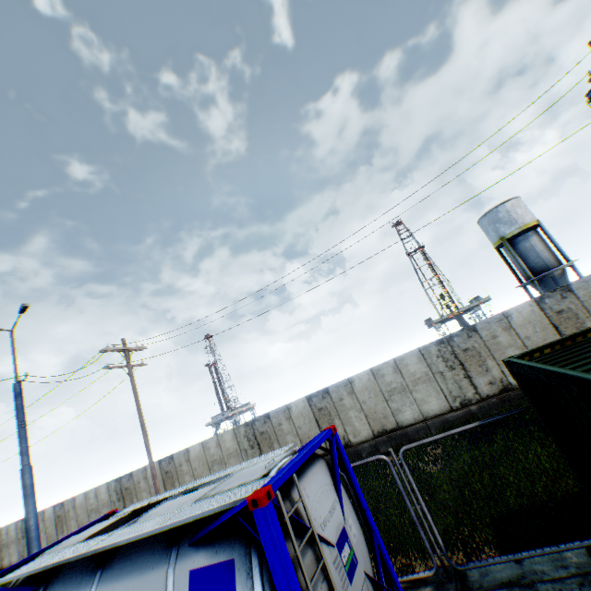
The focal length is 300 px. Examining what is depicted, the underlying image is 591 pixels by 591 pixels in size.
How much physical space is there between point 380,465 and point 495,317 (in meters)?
7.80

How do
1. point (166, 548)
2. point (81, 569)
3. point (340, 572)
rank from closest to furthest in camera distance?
point (340, 572), point (166, 548), point (81, 569)

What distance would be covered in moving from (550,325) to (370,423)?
334 inches

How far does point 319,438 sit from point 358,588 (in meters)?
1.96

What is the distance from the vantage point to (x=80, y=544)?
5.23m

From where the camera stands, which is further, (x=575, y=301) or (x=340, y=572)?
(x=575, y=301)

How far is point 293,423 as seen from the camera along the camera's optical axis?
15.4 metres

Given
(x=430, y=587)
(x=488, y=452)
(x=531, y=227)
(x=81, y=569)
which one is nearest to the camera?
(x=81, y=569)

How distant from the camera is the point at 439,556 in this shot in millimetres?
5203

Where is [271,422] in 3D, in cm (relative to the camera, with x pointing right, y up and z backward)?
(-127, -684, -1591)

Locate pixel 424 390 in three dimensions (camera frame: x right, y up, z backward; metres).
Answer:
(5.77, -4.24, -13.24)

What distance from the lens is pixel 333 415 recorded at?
14.7 m

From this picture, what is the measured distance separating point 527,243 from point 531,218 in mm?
2374

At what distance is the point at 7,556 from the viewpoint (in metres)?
23.1

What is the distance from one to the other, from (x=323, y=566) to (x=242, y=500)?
1335mm

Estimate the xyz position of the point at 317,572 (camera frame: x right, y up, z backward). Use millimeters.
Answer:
(254, -3243, -3465)

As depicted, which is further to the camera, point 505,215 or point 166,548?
point 505,215

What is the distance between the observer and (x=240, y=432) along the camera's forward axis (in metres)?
16.6

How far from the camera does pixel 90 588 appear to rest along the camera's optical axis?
4461mm

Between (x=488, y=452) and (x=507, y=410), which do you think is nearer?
(x=488, y=452)

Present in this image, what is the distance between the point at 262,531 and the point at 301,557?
57 centimetres

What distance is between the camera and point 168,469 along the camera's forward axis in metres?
18.2

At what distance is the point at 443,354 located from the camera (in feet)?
43.1
